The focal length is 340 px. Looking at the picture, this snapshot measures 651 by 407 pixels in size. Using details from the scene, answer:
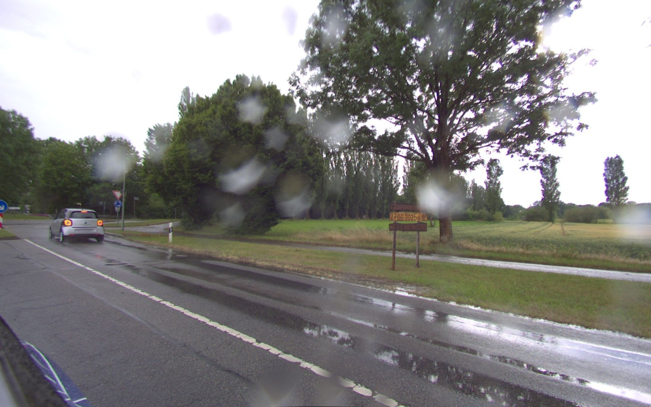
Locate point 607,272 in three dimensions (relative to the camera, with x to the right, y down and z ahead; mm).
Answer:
(7884, 1887, 9299)

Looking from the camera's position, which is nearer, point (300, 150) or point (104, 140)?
point (300, 150)

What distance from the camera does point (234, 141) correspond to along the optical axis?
66.7 feet

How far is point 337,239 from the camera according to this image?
60.4ft

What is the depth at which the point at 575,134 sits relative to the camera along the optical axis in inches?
558

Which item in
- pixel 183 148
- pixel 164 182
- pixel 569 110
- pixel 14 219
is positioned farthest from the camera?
pixel 14 219

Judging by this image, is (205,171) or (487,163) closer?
(487,163)

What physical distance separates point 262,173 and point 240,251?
22.9 feet

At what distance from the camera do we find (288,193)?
2060cm

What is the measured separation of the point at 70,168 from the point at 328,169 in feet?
171

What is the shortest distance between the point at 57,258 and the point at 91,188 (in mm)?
59215

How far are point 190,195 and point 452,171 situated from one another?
17.7 m

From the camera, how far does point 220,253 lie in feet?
41.0

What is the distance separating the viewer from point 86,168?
68.1 m

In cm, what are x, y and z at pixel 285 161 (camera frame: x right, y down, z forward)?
(-213, -243, 2083)

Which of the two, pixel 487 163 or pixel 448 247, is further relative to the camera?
pixel 487 163

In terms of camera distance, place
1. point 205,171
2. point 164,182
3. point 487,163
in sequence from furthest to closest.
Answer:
point 164,182 → point 205,171 → point 487,163

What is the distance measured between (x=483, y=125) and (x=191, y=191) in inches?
666

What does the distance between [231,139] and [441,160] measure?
12.2 meters

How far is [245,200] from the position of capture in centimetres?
2144

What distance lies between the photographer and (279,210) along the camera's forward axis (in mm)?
22644

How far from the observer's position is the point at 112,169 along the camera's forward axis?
57278 mm

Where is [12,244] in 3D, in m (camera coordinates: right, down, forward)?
(-12.81, 1.68, 14.06)
